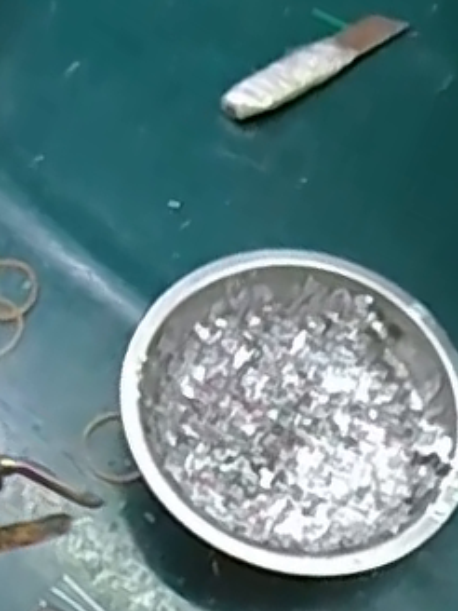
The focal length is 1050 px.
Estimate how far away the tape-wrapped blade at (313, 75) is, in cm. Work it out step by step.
Edges: (226, 115), (396, 19)
Actual size ≈ 9.2 cm
Size in pixels = √((396 − 226)² + (115 − 19)²) = 195 px
Distance from the camera = focal length × actual size ÷ size in pixels = 1050 × 9.2 ÷ 195 = 49.5 cm
